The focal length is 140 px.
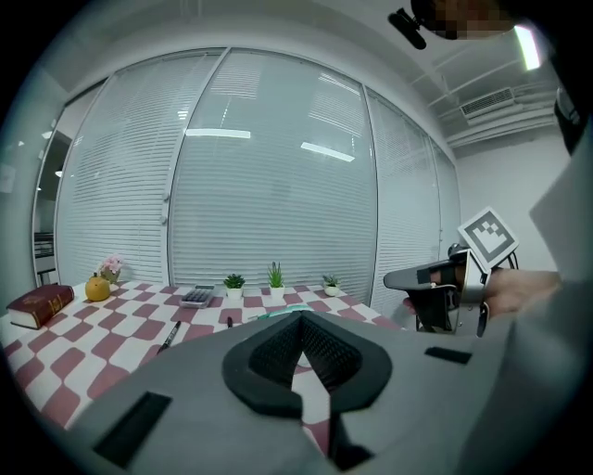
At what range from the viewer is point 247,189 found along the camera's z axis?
574 mm

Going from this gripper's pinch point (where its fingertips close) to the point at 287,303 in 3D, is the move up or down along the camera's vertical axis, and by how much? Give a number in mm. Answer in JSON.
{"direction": "down", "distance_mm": 171}

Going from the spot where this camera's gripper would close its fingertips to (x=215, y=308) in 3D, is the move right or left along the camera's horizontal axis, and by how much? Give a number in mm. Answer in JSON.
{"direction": "left", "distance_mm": 263}

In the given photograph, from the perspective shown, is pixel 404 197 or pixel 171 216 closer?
pixel 171 216

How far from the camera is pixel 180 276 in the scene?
0.50 meters

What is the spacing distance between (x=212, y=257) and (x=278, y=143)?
610 mm

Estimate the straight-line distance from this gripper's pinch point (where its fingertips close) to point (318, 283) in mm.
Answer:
606

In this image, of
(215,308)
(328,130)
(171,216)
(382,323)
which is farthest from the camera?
(328,130)

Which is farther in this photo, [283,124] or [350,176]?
[350,176]

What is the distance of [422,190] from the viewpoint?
97.9 centimetres

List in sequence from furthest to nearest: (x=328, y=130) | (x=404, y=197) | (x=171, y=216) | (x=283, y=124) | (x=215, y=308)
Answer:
(x=404, y=197)
(x=328, y=130)
(x=283, y=124)
(x=171, y=216)
(x=215, y=308)

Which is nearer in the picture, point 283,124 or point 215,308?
point 215,308

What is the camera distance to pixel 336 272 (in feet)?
2.35

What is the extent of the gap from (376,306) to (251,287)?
80.7 cm

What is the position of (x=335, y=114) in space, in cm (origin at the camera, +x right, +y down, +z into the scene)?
(23.5, -77.2, 68.6)

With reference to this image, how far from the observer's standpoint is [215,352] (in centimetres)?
5.1

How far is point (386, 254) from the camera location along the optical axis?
2.689 ft

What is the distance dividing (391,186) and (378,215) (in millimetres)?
265

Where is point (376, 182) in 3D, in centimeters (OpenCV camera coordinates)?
(49.4, -35.5, 77.9)

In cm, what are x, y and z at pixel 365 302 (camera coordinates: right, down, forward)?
(42.5, 40.6, 78.7)

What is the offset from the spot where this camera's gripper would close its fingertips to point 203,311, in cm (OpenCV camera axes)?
(-28.9, 16.2, 23.1)

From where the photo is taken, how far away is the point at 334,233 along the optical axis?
2.314ft

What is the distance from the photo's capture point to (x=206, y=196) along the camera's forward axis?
524 millimetres

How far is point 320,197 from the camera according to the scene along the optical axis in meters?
0.67

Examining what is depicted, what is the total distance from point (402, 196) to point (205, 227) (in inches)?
48.92

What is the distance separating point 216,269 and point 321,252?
1.626 feet

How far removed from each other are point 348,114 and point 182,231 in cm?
116.3
